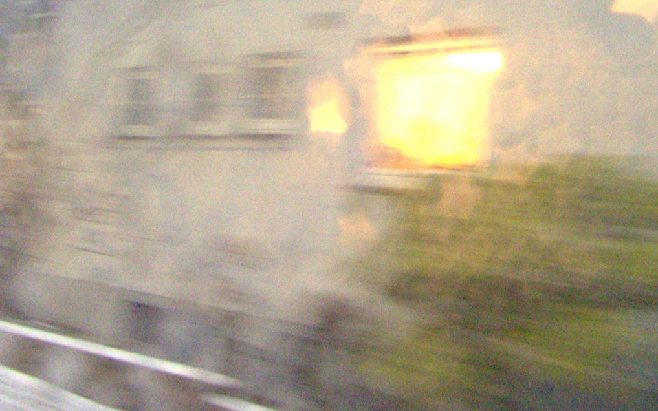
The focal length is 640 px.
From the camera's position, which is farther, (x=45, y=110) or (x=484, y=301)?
(x=45, y=110)

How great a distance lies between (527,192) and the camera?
329 centimetres

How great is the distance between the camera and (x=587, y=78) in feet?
16.2

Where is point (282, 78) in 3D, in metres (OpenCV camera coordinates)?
(-0.47, -1.21, 6.31)

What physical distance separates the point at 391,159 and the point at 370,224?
0.59 meters

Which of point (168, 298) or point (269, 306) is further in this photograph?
point (168, 298)

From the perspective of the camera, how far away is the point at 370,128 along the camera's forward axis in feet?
19.4

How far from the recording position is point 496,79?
5.28m

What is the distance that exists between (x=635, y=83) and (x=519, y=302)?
216 centimetres

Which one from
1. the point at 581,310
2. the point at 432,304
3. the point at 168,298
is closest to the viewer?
the point at 581,310

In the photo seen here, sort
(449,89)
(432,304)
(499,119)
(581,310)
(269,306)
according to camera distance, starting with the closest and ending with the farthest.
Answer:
1. (581,310)
2. (432,304)
3. (499,119)
4. (449,89)
5. (269,306)

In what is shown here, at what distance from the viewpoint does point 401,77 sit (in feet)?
19.5

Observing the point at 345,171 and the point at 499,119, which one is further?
the point at 345,171

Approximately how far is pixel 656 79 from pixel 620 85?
0.73 feet

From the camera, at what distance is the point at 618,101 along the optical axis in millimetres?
4801

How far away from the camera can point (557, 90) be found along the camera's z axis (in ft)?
16.5

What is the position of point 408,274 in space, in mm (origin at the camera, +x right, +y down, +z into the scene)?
(411, 346, 3369)

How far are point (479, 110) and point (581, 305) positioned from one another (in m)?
2.31

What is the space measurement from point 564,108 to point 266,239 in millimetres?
2923

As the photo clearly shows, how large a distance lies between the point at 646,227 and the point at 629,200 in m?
0.16

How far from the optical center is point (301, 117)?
6.19 metres

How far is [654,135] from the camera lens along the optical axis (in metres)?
4.66

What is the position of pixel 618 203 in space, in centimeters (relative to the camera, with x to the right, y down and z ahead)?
(145, -1, 335)
